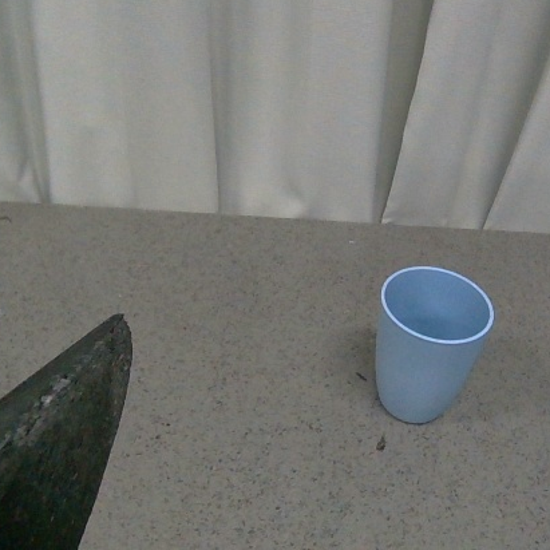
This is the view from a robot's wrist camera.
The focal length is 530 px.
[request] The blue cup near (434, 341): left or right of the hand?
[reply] right
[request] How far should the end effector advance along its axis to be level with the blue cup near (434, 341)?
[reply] 18.1cm
